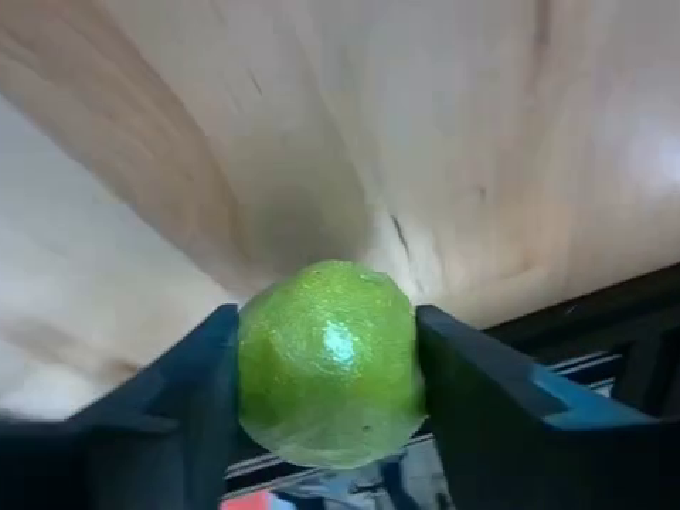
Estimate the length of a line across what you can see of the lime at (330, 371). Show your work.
Real span ≈ 4.3 cm
Edges: (327, 261), (334, 467)
Span in pixels = √((334 - 327)² + (467 - 261)²) = 206 px
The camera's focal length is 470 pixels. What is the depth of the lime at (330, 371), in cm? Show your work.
Distance from the camera = focal length × real span / span in pixels = 470 × 4.3 / 206 = 9.8 cm
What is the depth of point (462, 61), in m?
0.08
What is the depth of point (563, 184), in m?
0.12
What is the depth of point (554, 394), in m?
0.07
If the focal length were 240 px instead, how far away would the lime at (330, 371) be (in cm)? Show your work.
Distance from the camera = focal length × real span / span in pixels = 240 × 4.3 / 206 = 5.0 cm
